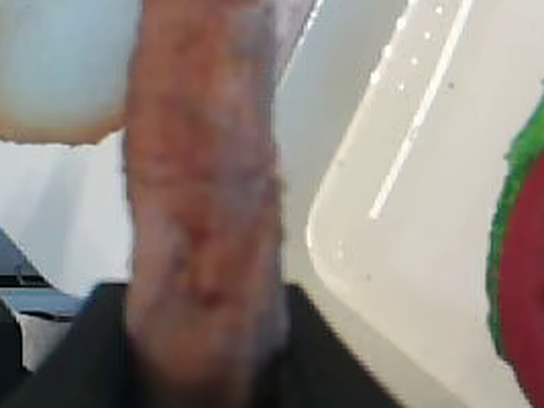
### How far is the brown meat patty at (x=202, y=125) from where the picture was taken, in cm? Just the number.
9.6

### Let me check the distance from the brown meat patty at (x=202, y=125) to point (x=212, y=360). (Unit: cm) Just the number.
2.3

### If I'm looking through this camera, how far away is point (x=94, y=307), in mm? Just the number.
110

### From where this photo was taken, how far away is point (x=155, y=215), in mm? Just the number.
97

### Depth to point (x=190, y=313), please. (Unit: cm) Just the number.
9.7

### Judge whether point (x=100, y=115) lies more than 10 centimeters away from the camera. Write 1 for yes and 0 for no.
1

